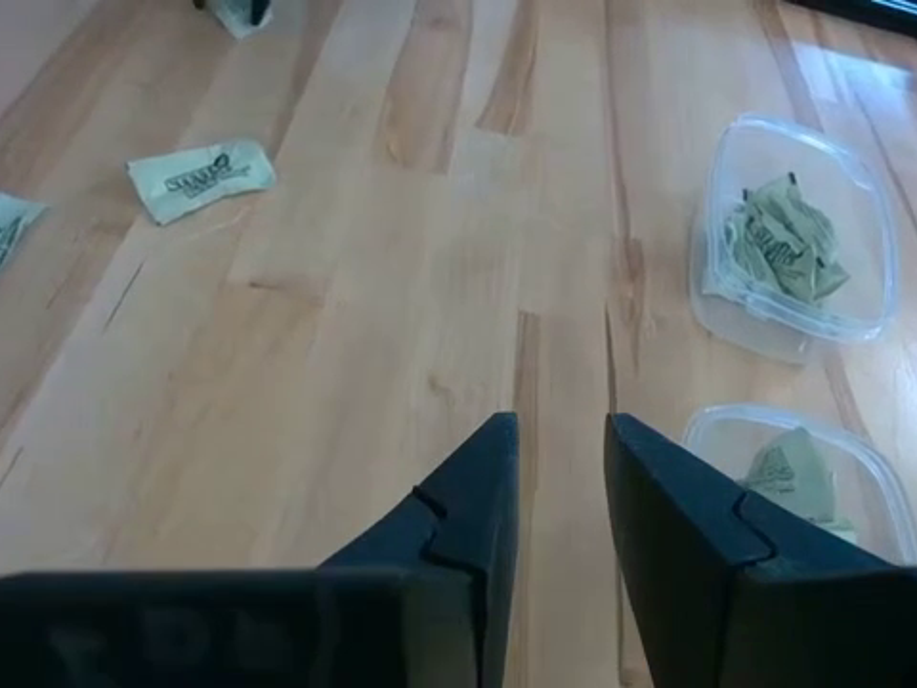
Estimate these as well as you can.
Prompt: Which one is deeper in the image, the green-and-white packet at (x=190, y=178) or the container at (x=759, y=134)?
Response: The container

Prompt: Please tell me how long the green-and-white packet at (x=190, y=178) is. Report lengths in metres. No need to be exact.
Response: Approx. 0.06 m

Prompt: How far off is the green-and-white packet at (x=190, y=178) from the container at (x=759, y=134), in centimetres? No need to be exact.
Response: Approx. 30 cm

